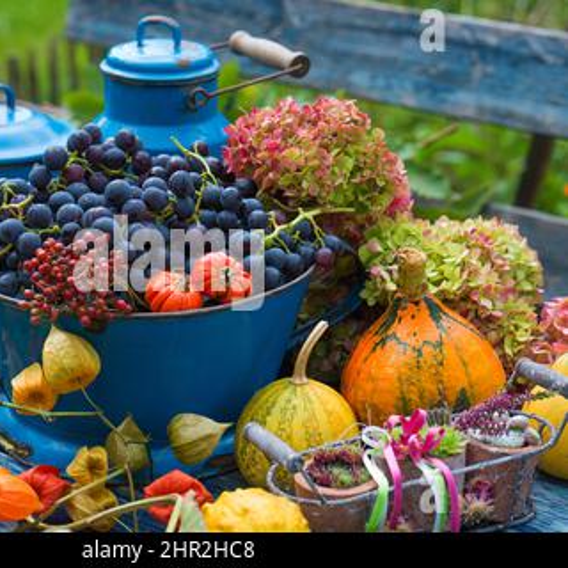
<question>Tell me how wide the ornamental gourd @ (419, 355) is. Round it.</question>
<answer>0.1 m</answer>
